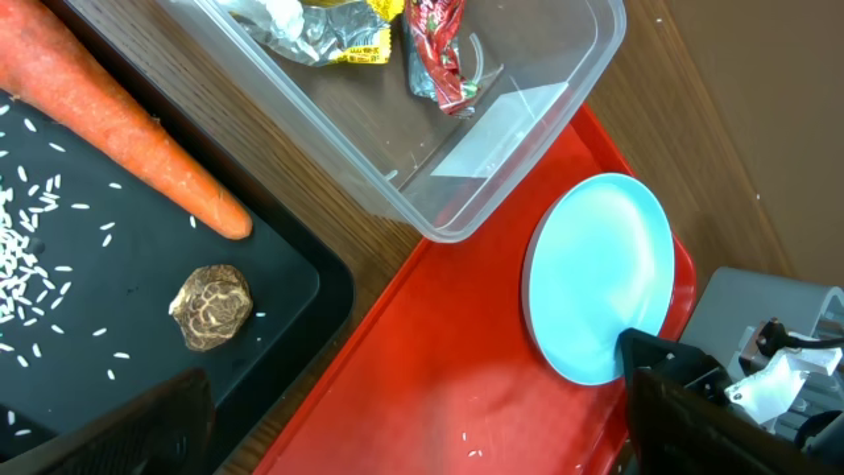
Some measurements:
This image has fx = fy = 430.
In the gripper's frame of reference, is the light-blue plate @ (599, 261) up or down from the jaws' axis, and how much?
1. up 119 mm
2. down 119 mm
2. down 119 mm
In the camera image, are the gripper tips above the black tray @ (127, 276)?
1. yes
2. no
2. no
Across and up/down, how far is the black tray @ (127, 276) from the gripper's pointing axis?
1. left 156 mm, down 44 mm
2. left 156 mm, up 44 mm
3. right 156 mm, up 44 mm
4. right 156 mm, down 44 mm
1. left 156 mm, down 44 mm
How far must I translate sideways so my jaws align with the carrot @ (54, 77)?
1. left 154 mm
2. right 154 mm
1. left 154 mm
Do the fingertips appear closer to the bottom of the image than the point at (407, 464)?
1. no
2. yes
1. no
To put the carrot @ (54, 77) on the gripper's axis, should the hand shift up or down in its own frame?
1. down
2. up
2. up
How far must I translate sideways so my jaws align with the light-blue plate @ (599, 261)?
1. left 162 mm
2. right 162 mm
2. right 162 mm
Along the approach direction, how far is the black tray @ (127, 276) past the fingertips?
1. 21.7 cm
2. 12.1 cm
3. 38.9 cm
2. 12.1 cm
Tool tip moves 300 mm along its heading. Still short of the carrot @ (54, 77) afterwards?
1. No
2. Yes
1. No
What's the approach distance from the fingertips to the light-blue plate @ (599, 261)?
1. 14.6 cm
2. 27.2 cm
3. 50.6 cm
2. 27.2 cm
